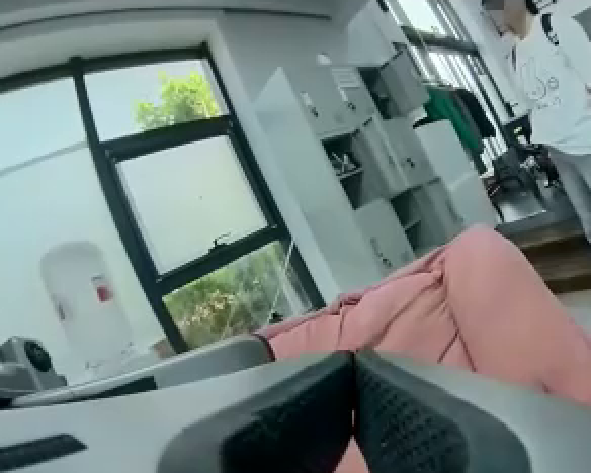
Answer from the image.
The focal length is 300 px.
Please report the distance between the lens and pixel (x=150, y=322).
1.714 m.

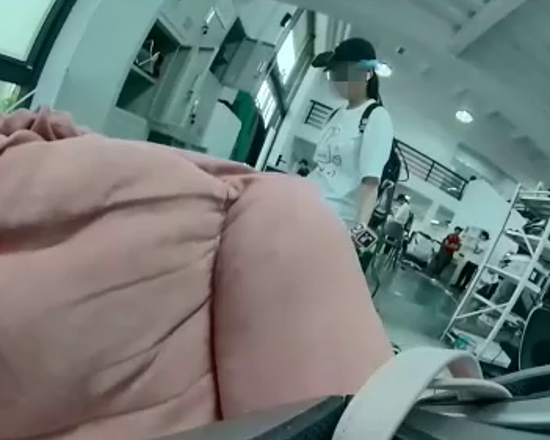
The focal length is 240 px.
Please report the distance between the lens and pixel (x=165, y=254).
0.189 m.

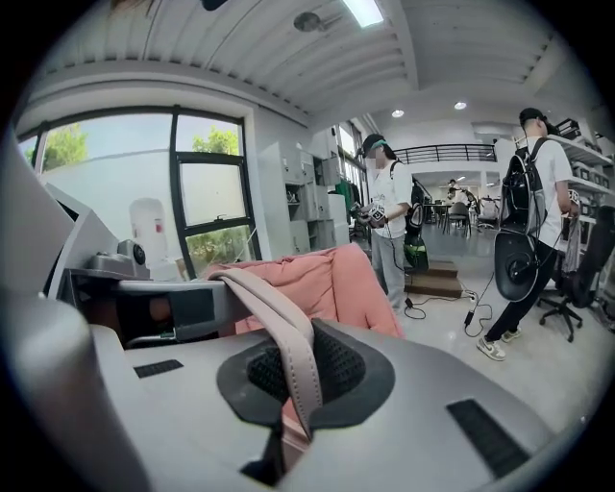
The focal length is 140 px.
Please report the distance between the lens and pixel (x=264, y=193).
1.700 m.

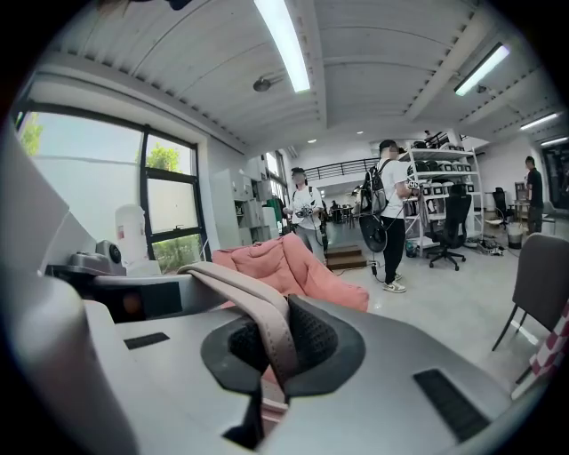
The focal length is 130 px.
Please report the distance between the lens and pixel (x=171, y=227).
1.554 m.

